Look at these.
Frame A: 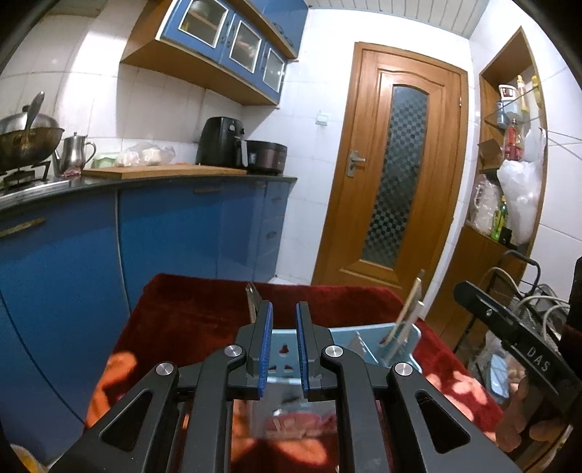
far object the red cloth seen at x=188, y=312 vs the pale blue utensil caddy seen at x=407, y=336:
the red cloth
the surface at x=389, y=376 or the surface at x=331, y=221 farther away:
the surface at x=331, y=221
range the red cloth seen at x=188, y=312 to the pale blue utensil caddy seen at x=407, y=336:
33.0 cm
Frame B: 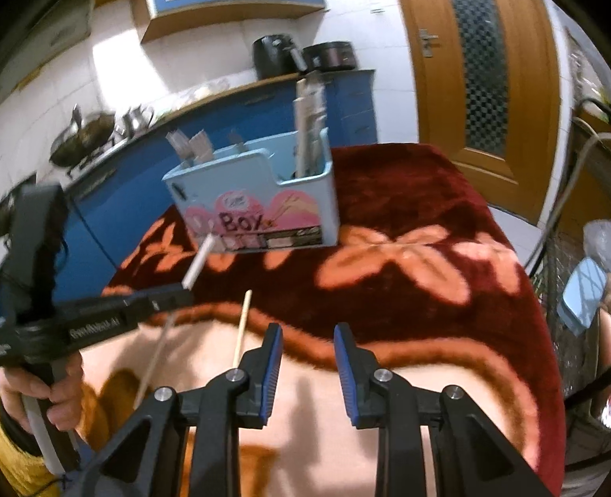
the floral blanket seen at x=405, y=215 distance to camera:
27.8 cm
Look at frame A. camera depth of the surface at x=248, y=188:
103.9 cm
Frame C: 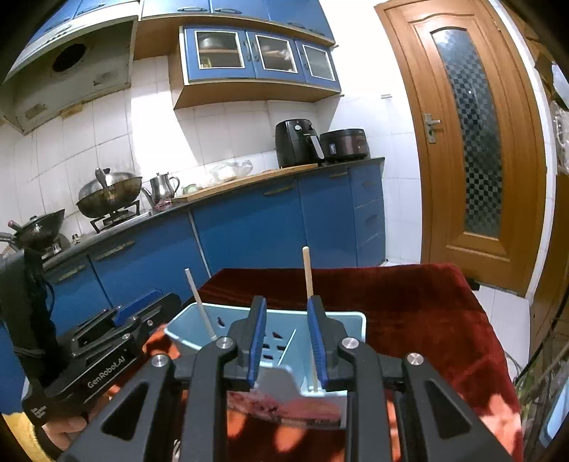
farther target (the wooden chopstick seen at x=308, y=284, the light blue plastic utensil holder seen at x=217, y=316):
the light blue plastic utensil holder
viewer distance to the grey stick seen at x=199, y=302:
22.9 cm
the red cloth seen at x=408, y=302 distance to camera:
29.6 cm
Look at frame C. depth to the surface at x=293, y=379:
12.9 cm
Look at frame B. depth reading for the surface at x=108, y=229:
57.0 cm
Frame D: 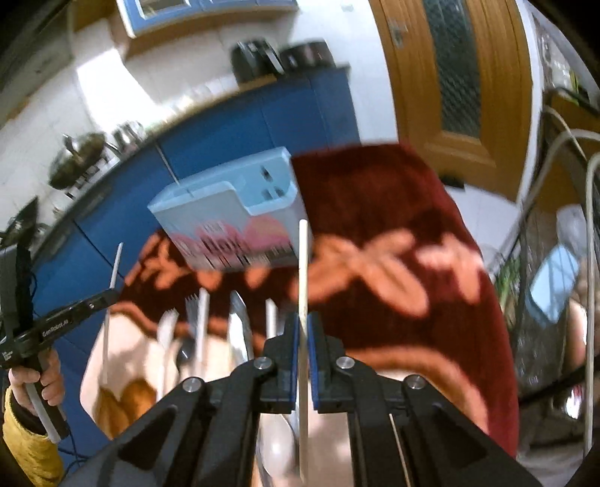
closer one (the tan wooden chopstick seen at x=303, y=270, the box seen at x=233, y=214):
the tan wooden chopstick
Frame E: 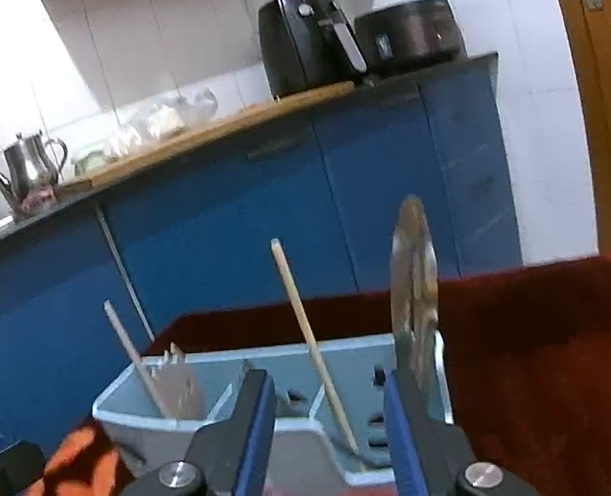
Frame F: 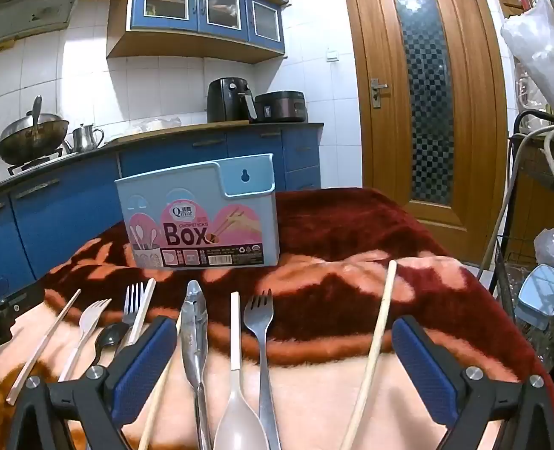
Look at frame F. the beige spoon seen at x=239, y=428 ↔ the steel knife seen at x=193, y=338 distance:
7.7 cm
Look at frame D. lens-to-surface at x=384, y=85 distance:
103.7 cm
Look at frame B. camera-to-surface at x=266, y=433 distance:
12.5 cm
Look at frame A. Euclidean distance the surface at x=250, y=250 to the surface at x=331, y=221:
60.5 cm
